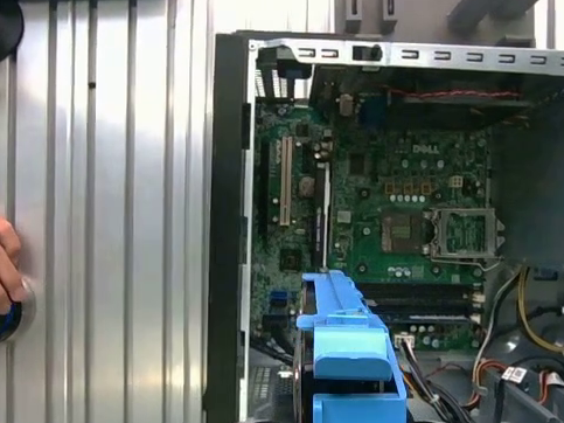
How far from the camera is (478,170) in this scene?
17.98 inches

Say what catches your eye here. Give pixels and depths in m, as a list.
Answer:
- motherboard (404, 216): 0.457 m

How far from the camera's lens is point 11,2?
1.588ft

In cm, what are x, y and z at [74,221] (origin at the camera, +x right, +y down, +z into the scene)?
(-21.2, 1.0, 48.4)

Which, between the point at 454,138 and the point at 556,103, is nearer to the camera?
the point at 556,103

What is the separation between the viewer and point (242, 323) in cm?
30.9

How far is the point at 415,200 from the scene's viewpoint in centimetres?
45.1

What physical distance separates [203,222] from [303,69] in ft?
0.704

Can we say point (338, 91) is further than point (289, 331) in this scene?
No

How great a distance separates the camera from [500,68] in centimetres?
30.4

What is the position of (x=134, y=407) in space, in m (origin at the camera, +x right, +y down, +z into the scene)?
(-0.151, 0.202, 0.479)

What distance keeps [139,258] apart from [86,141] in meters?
0.131

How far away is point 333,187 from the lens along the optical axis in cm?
46.0

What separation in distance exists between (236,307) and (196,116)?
24.8cm

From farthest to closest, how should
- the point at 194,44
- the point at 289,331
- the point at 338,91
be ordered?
1. the point at 194,44
2. the point at 289,331
3. the point at 338,91

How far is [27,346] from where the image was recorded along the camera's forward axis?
1.582 ft

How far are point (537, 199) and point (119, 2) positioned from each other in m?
0.445

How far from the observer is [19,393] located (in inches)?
18.95
